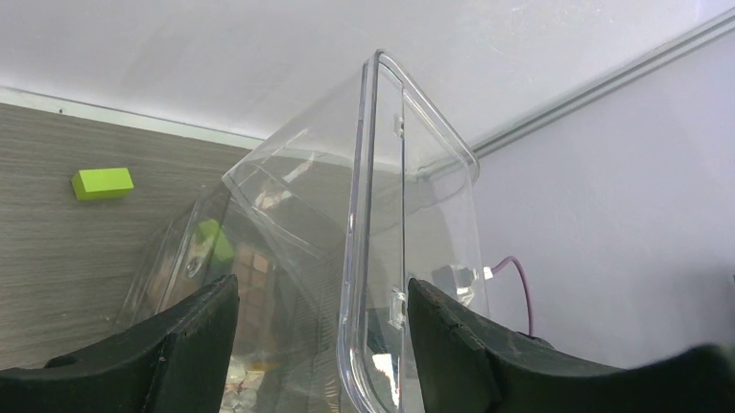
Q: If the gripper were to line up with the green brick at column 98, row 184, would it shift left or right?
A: Left.
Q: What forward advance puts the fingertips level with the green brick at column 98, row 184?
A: 22.5 cm.
